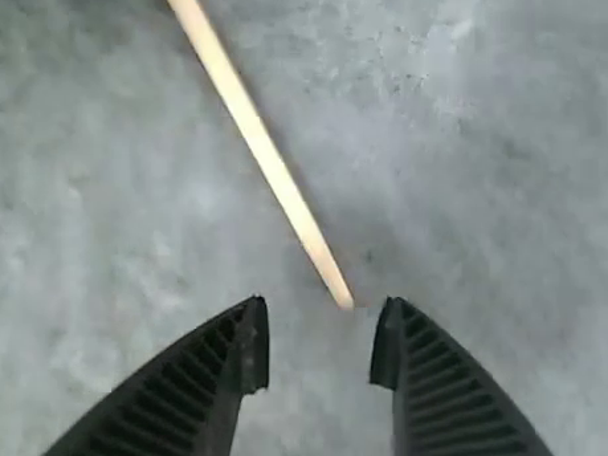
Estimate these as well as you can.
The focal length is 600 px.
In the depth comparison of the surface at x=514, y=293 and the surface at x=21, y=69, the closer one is the surface at x=21, y=69.
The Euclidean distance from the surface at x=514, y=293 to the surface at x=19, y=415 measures 15 cm.
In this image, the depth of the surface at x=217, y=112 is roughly 16 cm.
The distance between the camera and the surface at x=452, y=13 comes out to 16 cm.
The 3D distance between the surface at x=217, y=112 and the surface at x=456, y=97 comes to 7 cm.
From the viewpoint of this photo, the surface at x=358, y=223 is 17 cm away.
